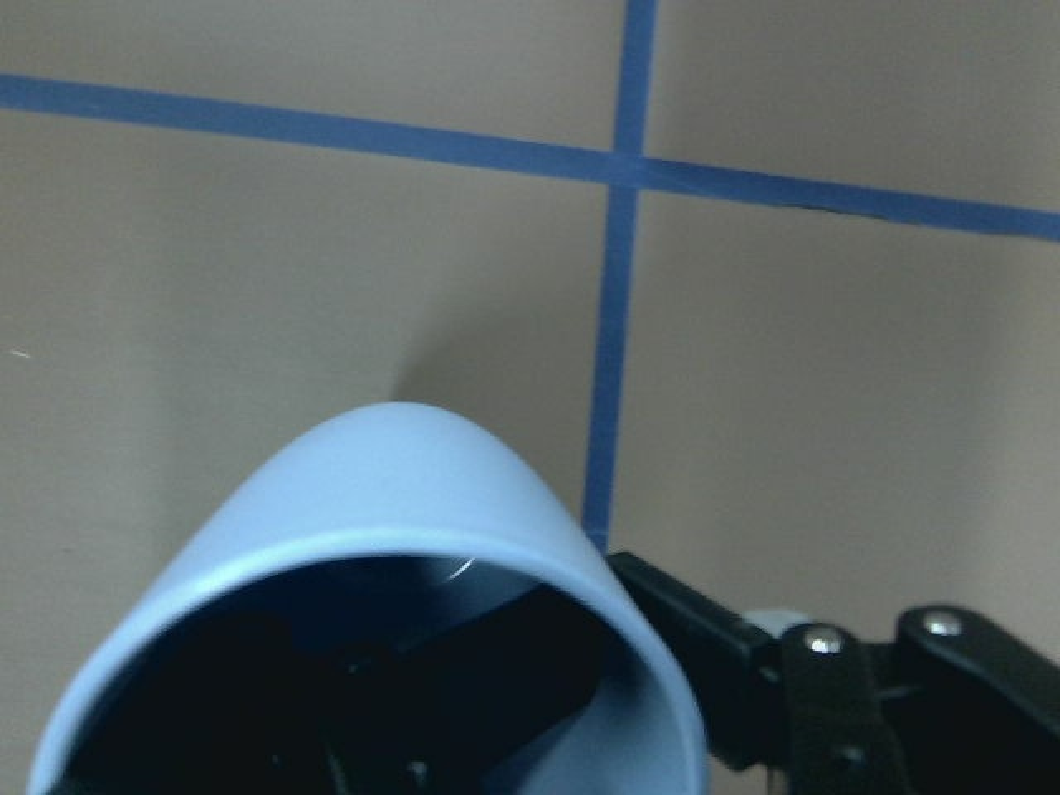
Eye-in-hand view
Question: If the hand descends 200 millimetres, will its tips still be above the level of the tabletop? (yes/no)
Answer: no

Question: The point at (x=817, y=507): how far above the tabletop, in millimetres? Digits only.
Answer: 0

